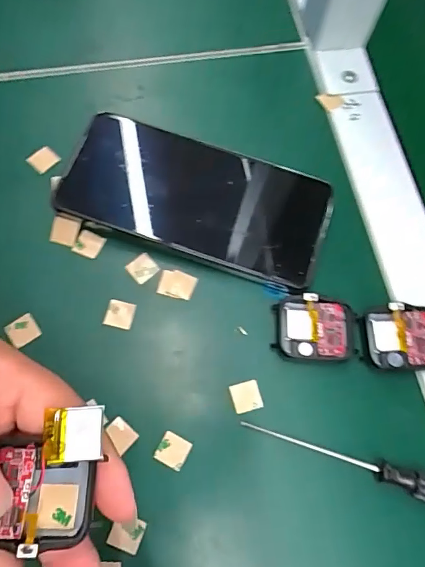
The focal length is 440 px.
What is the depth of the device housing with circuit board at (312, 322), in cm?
25.3
